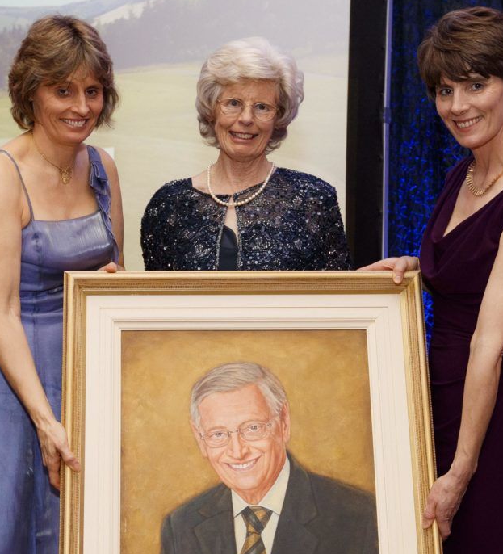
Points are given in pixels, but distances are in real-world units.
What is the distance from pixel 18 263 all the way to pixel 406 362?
2.58 feet

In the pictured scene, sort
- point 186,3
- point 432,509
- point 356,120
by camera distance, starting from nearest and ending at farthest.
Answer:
1. point 432,509
2. point 356,120
3. point 186,3

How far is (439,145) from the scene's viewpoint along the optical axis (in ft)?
11.2

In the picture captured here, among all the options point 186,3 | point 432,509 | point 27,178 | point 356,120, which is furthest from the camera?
point 186,3

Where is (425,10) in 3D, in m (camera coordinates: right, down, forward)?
(0.67, -1.02, 3.41)

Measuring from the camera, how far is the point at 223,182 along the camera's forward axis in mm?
2026

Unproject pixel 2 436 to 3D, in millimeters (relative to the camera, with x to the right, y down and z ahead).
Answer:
(-511, 327, 1778)

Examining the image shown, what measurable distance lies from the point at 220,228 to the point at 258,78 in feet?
1.10

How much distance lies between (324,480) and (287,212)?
0.68 m

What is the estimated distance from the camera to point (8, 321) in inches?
67.6

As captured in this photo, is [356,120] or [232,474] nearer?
[232,474]

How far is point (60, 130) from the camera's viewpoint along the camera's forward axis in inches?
72.0

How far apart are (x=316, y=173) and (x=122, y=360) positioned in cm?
186

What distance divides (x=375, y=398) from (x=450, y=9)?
2.25 metres

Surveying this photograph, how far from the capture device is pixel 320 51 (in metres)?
3.30

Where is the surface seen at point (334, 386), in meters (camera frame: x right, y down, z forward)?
(0.15, 0.20, 1.58)

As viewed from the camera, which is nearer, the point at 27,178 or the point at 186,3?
the point at 27,178

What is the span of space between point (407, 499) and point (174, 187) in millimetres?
941

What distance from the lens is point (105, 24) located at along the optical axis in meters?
4.00

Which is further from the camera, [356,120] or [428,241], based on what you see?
[356,120]

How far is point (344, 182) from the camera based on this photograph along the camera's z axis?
321 centimetres

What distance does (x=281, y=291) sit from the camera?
5.26 feet

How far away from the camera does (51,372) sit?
1809mm
